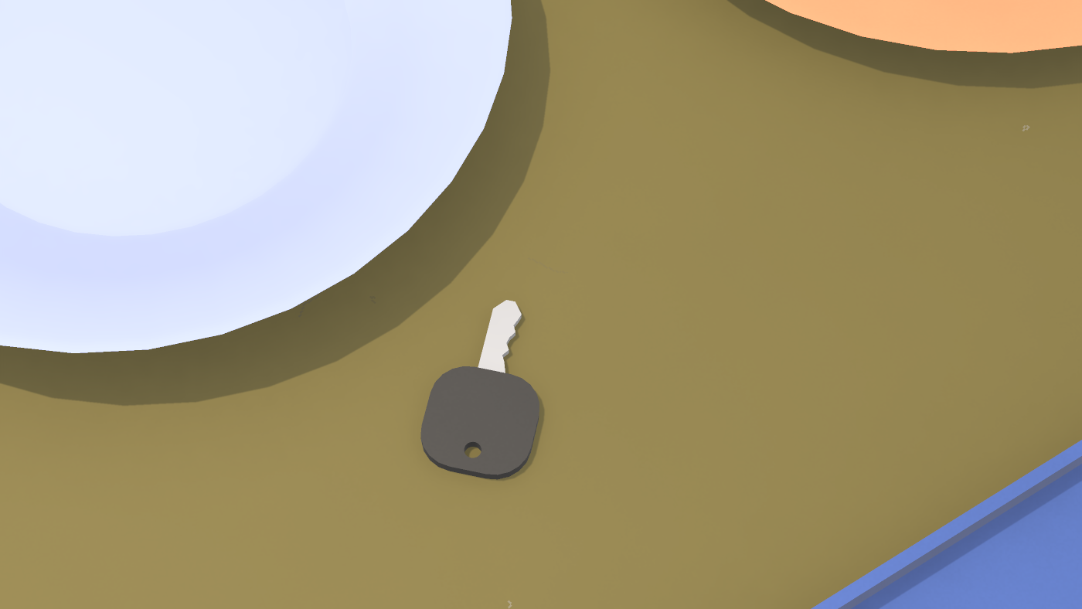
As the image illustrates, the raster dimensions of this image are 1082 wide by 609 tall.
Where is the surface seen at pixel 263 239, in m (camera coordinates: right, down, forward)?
(-0.066, -0.015, 0.450)

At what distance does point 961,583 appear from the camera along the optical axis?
42.1 centimetres

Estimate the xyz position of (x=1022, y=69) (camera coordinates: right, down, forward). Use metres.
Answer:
(0.125, -0.061, 0.489)

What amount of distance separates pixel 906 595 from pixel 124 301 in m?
0.19

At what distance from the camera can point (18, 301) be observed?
0.43 metres

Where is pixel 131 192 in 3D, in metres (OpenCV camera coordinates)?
(-0.100, -0.028, 0.463)

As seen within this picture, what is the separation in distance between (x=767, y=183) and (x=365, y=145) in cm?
10.0

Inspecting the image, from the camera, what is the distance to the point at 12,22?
48.6 cm

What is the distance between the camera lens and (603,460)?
1.433 ft

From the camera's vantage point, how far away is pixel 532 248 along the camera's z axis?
1.517ft

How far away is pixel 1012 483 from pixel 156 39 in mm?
239

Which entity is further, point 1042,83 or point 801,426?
point 1042,83

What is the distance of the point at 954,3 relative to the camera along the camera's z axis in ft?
1.58

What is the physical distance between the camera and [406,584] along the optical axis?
0.42 m

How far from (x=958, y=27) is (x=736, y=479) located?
132mm

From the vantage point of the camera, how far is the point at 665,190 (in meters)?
0.47

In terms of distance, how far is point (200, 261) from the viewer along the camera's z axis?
0.45 metres

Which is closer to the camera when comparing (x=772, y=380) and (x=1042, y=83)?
(x=772, y=380)

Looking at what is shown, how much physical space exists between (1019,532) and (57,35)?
267mm

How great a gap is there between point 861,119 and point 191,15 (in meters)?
0.17
